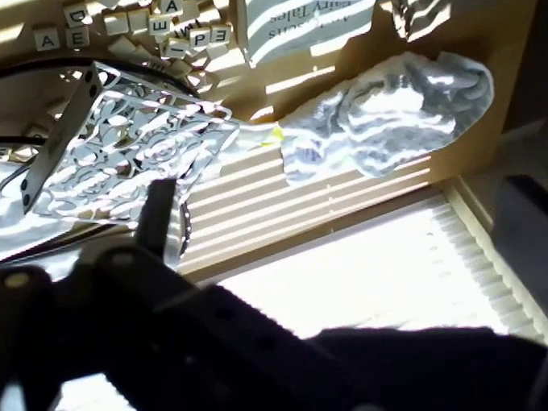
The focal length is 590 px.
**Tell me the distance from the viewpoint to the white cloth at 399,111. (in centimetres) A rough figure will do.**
64cm

